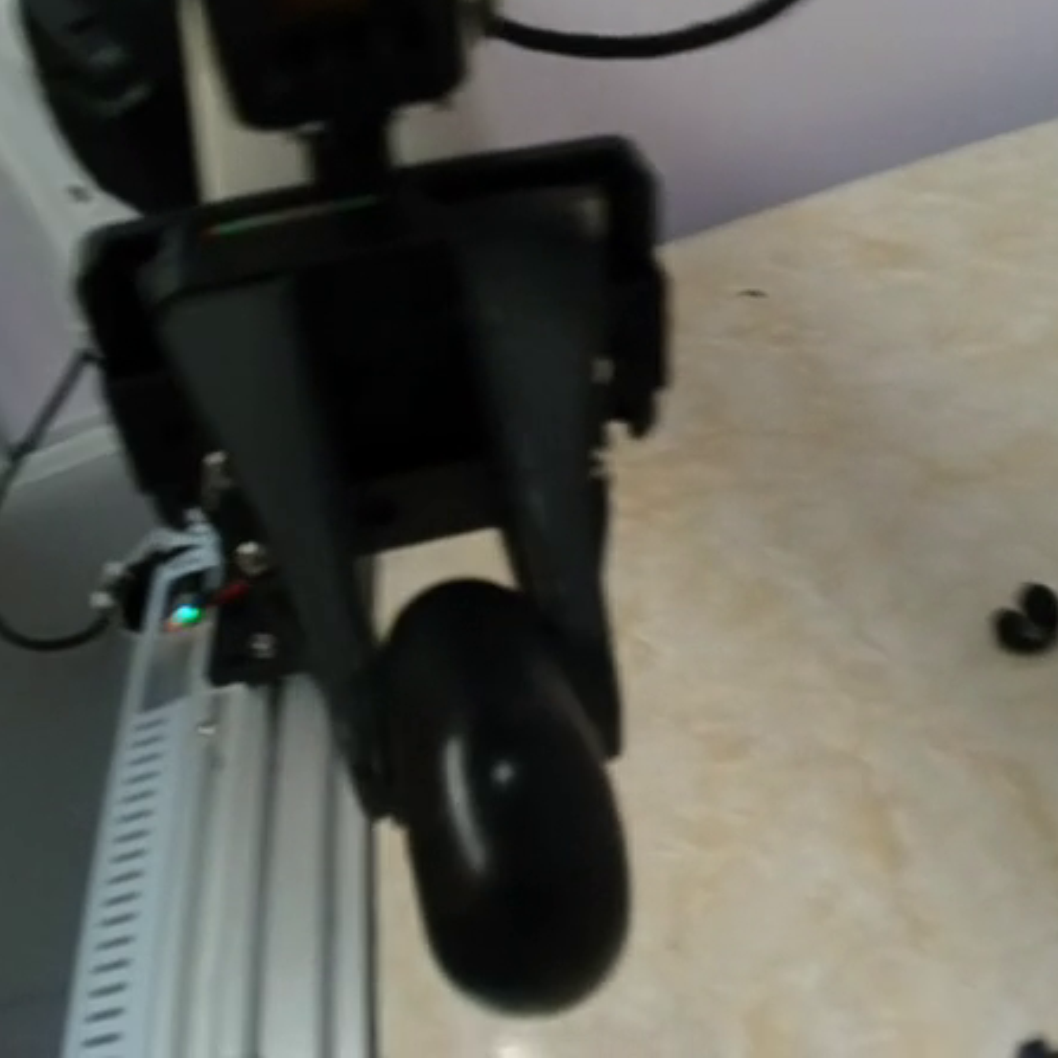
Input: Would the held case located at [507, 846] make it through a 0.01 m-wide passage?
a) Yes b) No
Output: b)
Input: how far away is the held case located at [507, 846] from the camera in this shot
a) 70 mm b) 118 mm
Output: b)
